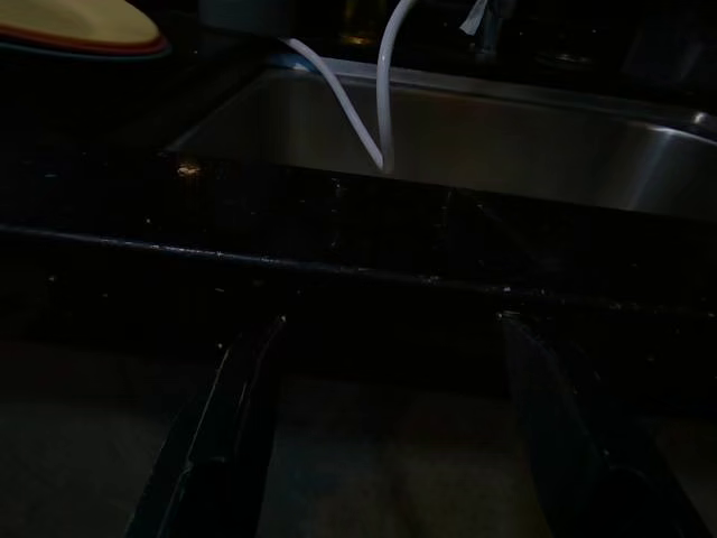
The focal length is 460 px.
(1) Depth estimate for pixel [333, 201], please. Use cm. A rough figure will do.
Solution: 15
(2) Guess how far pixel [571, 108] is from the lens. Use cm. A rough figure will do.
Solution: 55
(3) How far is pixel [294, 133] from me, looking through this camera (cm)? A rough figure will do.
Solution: 52
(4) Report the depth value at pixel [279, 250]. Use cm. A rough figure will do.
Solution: 12
